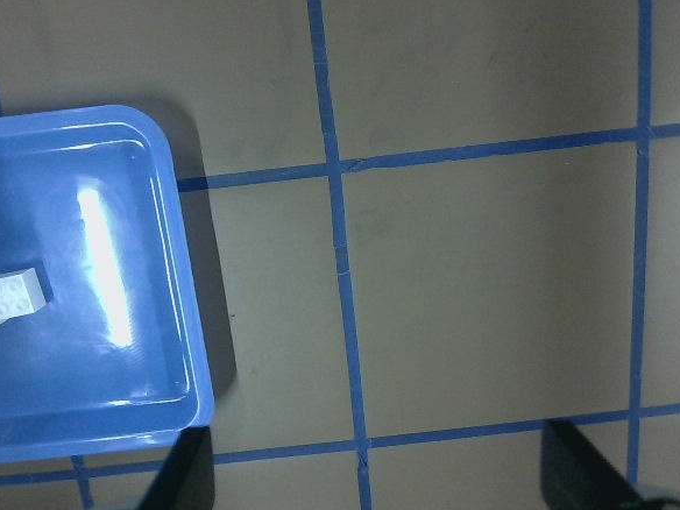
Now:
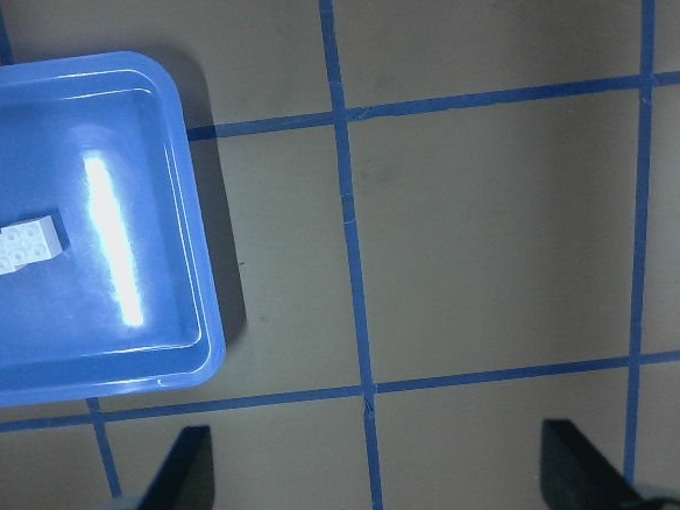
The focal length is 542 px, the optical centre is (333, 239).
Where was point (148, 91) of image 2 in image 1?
[139, 143]
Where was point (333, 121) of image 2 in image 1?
[327, 173]
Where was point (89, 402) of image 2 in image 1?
[73, 458]
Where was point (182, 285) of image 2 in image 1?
[170, 338]
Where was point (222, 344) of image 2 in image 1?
[212, 398]
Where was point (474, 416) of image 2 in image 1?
[471, 471]
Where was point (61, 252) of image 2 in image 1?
[45, 304]
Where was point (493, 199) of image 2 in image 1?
[489, 251]
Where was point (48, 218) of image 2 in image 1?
[31, 271]
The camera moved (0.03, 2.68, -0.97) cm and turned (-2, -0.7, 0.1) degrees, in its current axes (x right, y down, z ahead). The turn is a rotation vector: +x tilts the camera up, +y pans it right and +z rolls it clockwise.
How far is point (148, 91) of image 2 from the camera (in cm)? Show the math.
Same point in image 1: (139, 143)
Lens distortion: small
Corrected for the turn = (139, 143) rotated by (2, 0.7, -0.1) degrees = (145, 124)
Disparity in y = 124 - 91 = 33 px
Pixels from centre = 124 - 239 = -115 px
Depth = (focal length × move down - pixels from centre × move ahead) / disparity = (542 × 2.68 - (-115) × (-0.97)) / 33 = (1452.56 - 111.55) / 33 = 1341.01 / 33 = 40.6 cm
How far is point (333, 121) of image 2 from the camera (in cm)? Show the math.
Same point in image 1: (327, 173)
Lens distortion: small
Corrected for the turn = (327, 173) rotated by (2, 0.7, -0.1) degrees = (333, 154)
Disparity in y = 154 - 121 = 33 px
Pixels from centre = 154 - 239 = -85 px
Depth = (focal length × move down - pixels from centre × move ahead) / disparity = (542 × 2.68 - (-85) × (-0.97)) / 33 = (1452.56 - 82.45) / 33 = 1370.11 / 33 = 41.5 cm
